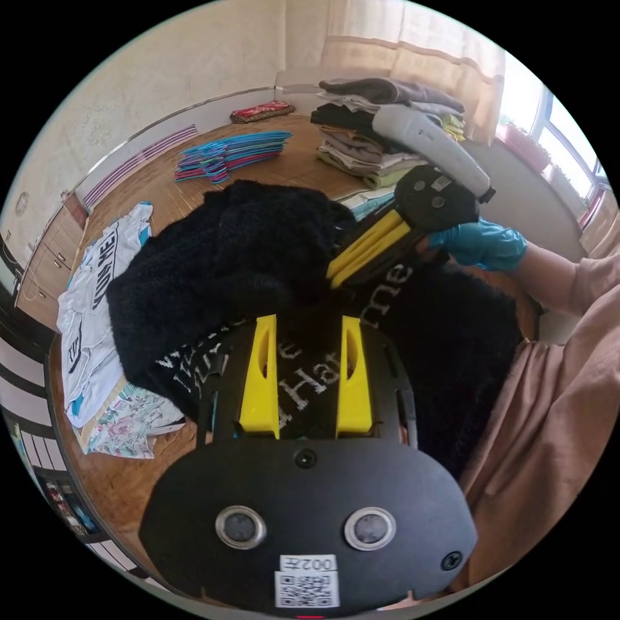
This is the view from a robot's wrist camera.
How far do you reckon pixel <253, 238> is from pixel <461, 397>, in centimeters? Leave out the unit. 37
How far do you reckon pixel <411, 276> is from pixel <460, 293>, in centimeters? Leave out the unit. 7
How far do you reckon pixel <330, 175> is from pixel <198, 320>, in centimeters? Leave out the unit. 60
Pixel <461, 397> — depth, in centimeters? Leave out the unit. 14
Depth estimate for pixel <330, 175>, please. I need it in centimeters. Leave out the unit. 51
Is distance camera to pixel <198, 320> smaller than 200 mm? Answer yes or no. no
